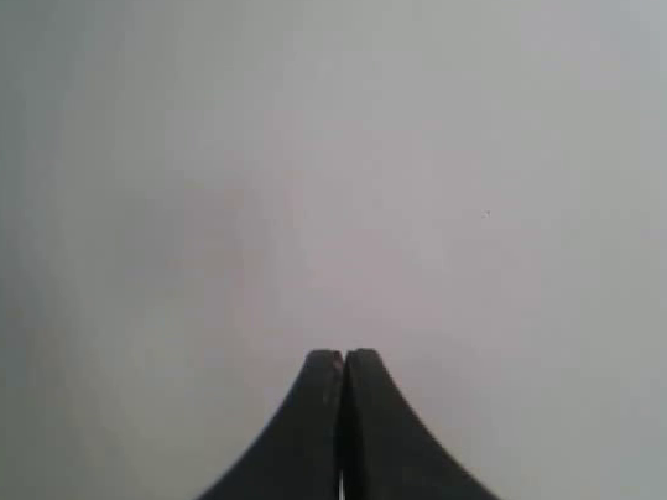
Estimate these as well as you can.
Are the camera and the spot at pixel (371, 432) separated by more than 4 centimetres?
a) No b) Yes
b) Yes
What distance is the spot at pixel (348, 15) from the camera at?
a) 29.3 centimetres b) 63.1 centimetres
a) 29.3 centimetres
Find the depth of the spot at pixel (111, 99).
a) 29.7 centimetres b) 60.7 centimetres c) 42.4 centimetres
a) 29.7 centimetres
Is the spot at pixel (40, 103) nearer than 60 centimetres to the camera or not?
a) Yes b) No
a) Yes
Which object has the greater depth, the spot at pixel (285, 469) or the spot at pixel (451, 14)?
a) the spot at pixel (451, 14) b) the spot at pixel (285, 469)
a) the spot at pixel (451, 14)
